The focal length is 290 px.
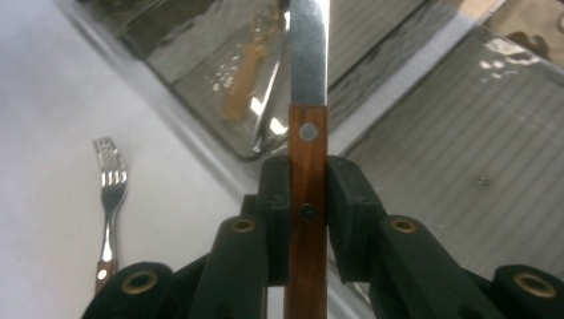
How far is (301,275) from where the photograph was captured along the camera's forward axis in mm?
89

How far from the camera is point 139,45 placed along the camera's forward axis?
0.997ft

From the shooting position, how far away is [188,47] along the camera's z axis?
0.978 feet

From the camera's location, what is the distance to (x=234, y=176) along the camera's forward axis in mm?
248

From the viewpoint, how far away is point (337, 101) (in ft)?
0.841

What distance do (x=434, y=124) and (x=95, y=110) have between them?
31.9 cm

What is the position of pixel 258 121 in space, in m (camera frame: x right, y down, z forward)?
(-0.021, -0.034, 0.260)

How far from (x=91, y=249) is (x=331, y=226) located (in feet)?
0.784

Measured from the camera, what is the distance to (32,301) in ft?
0.753

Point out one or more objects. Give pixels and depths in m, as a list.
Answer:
- wooden-handled fork [109, 190]: 0.255 m
- brown wooden handle [306, 153]: 0.086 m

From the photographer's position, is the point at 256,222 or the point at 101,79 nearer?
the point at 256,222

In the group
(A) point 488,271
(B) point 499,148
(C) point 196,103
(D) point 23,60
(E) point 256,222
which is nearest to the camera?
(E) point 256,222

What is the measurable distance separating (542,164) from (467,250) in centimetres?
9.3

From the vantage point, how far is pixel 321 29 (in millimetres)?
92

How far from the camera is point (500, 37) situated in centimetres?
26.2

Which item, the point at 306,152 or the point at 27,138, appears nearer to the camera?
the point at 306,152

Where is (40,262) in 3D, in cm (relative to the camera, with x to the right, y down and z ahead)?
(-20.1, 8.6, 24.0)

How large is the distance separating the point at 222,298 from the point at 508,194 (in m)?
0.250
